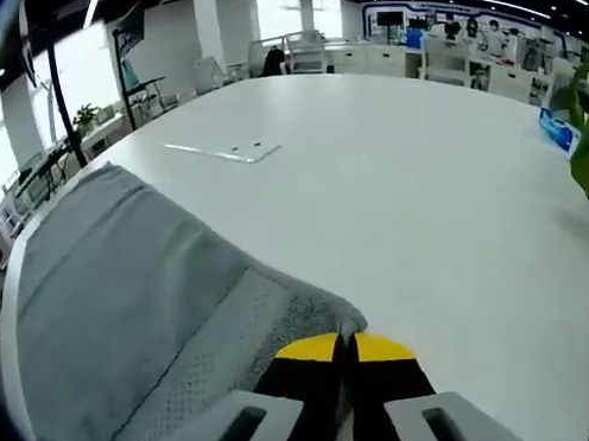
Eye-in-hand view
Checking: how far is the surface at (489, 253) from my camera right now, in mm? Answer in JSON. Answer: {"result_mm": 146}
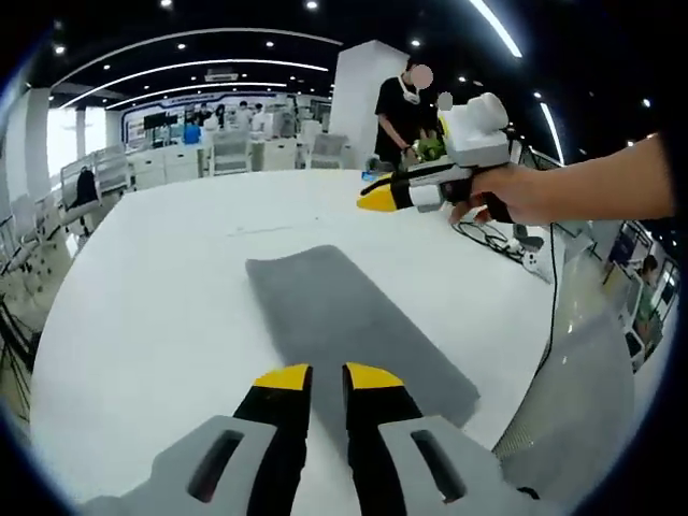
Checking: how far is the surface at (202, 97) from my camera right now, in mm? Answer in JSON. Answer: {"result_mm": 4005}
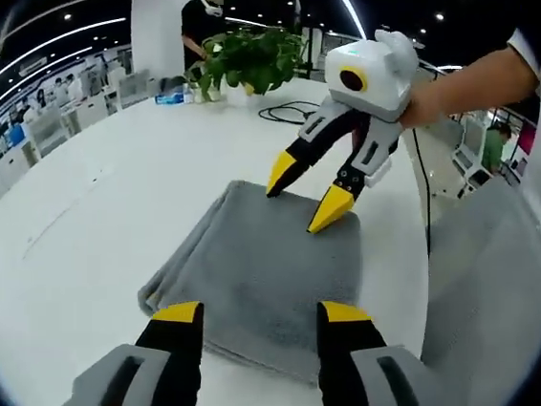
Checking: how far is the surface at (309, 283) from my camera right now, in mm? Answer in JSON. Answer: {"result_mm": 160}
